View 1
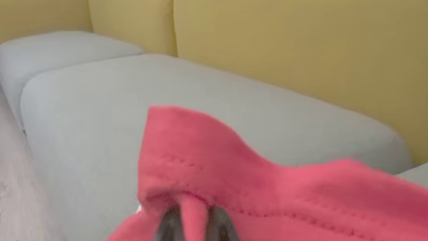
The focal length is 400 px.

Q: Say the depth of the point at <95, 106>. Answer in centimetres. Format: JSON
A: {"result_cm": 89.0}
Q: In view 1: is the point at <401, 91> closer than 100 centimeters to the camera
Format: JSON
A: {"result": true}
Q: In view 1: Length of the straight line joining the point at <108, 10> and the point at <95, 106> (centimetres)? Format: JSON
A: {"result_cm": 145.4}
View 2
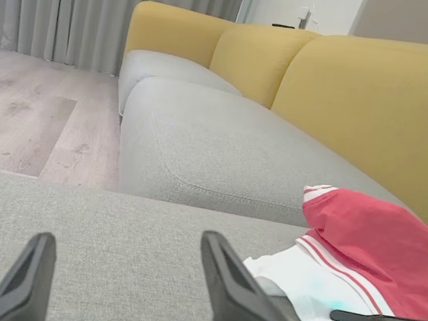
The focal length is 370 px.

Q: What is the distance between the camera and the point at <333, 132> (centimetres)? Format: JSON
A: {"result_cm": 126.7}
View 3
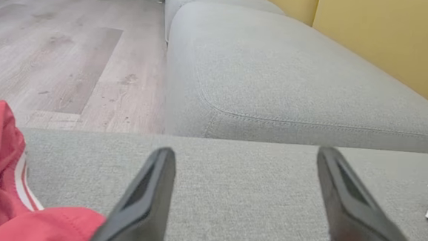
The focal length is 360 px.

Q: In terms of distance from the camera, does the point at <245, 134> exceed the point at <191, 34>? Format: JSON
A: {"result": false}
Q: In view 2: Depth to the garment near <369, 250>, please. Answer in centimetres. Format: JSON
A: {"result_cm": 36.4}
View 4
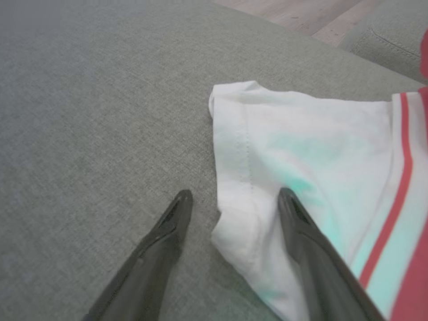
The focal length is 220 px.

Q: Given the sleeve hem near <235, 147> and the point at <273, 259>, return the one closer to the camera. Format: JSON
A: {"result": "point at <273, 259>"}
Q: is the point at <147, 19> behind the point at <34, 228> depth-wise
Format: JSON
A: {"result": true}
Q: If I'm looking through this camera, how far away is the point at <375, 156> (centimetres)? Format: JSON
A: {"result_cm": 11.1}
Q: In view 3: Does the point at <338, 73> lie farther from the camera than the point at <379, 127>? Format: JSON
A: {"result": true}
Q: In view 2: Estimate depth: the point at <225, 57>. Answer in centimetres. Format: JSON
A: {"result_cm": 250.1}
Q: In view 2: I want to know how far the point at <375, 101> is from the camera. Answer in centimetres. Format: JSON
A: {"result_cm": 114.3}
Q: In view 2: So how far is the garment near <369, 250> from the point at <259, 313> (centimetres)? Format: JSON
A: {"result_cm": 32.2}
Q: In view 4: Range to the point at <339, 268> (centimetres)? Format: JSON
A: {"result_cm": 6.2}
